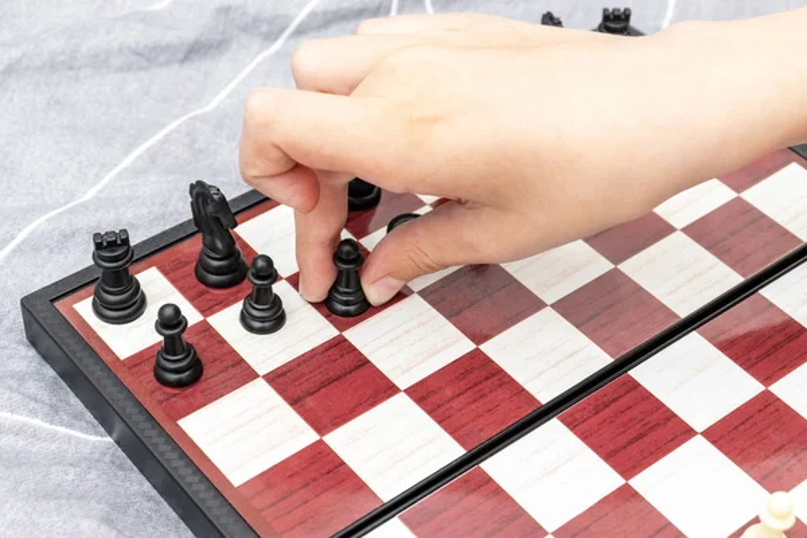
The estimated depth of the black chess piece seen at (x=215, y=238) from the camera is 621 millimetres.
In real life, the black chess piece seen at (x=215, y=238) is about 34 millimetres long.
